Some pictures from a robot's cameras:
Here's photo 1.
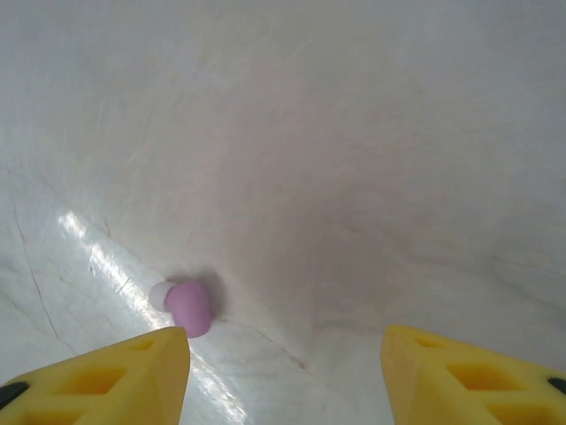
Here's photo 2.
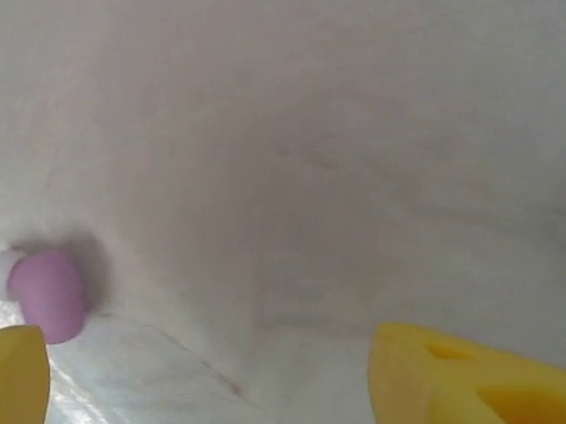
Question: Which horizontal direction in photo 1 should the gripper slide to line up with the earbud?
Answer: Left

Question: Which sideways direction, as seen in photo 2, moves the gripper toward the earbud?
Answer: Left

